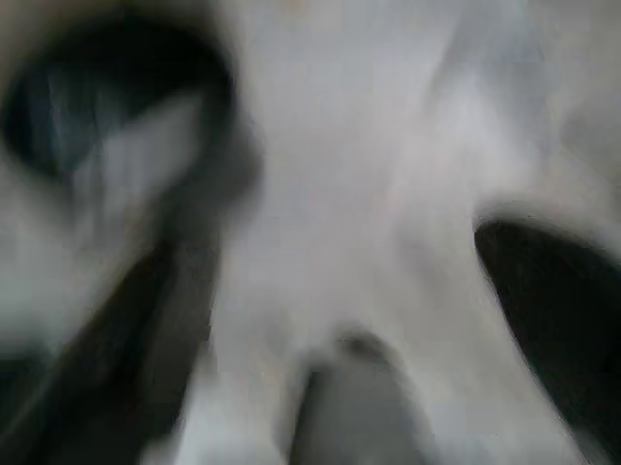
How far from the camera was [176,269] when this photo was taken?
0.243 ft

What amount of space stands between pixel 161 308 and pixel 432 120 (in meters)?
0.705

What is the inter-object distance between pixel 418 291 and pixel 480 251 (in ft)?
1.814

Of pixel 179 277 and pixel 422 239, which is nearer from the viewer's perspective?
pixel 179 277

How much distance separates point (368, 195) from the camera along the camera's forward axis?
27.10 inches

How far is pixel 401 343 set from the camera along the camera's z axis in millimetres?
611

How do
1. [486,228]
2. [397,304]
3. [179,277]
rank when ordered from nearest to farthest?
[179,277] < [486,228] < [397,304]

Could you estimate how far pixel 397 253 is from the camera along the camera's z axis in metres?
0.663

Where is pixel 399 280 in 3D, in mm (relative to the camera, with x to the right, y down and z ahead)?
(148, 88, 633)

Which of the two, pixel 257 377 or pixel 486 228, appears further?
pixel 257 377

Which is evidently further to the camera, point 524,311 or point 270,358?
point 270,358

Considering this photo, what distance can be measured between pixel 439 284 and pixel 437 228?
0.096 metres

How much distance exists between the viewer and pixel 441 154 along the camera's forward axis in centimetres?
68.4

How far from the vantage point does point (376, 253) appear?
2.106 feet

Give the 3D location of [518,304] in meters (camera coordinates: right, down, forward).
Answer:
(0.046, 0.017, 0.085)

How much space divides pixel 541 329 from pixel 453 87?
0.715 metres

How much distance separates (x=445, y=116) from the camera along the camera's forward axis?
69.6cm

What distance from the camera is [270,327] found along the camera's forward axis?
0.646 m

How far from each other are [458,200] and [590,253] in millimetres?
631

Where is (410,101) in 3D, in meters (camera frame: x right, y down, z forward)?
(0.187, -0.225, 0.710)

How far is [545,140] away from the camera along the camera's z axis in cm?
67.5

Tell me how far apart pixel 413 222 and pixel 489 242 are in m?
0.596

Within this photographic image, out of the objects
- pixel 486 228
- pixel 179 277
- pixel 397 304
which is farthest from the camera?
pixel 397 304
